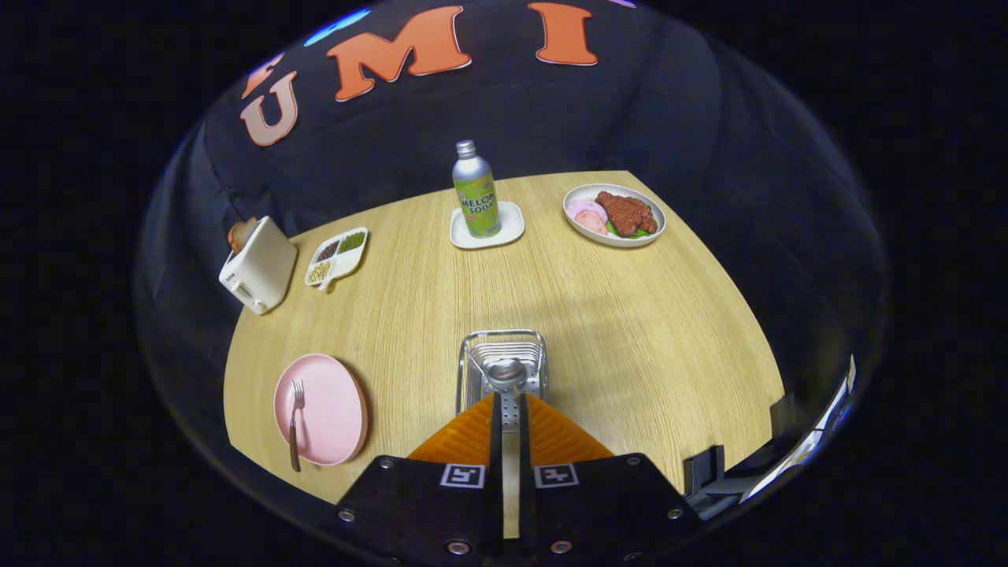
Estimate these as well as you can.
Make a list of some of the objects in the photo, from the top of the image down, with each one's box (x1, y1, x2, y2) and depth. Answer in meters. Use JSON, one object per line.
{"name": "green melon soda bottle", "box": [452, 140, 501, 238], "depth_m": 0.327}
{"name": "white divided dish", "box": [562, 183, 666, 247], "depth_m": 0.471}
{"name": "brown fried meat", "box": [595, 191, 658, 237], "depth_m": 0.397}
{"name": "white divided dish", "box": [449, 201, 524, 249], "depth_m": 0.463}
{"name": "white divided dish", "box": [305, 227, 369, 291], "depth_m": 0.433}
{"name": "pink plate", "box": [274, 354, 368, 465], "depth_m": 0.242}

